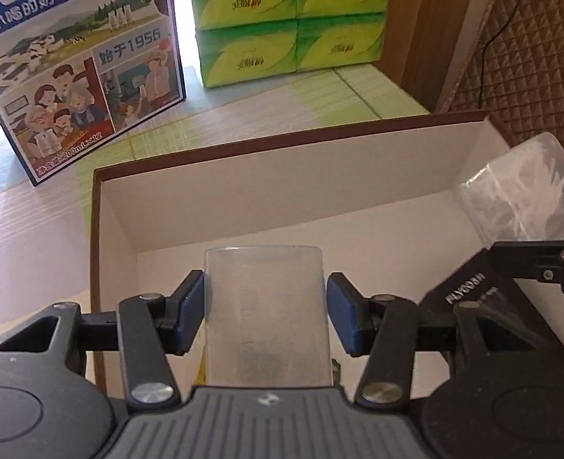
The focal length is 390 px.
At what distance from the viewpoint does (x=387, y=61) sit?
2.500ft

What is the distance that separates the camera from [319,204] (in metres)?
0.359

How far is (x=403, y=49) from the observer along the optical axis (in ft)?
2.495

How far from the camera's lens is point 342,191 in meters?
0.351

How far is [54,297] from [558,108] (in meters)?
0.889

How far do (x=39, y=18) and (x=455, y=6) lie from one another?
2.788ft

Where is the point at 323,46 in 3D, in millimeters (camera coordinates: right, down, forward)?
(57, -243, 483)

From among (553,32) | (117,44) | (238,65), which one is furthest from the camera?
(553,32)

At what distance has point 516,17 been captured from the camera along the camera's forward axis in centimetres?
61.6

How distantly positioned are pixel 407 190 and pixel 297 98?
0.199m

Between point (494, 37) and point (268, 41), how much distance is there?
557 mm

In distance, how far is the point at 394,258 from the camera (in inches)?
14.15

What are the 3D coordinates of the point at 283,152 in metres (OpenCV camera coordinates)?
(0.001, -0.057, 0.291)

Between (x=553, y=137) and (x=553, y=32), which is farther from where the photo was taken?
(x=553, y=32)

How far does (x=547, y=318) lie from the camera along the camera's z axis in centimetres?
28.2

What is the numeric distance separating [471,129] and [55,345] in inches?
14.05

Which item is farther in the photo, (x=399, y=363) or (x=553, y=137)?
(x=553, y=137)

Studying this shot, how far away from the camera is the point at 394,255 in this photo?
1.185 ft

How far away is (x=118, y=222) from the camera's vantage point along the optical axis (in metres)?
0.298

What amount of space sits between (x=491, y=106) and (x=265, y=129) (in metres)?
0.614

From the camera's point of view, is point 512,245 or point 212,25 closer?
point 512,245

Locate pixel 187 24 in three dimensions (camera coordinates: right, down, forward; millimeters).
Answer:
(-117, -252, 428)

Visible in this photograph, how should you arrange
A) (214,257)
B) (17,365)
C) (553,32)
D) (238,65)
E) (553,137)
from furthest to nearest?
(553,32) → (238,65) → (553,137) → (214,257) → (17,365)
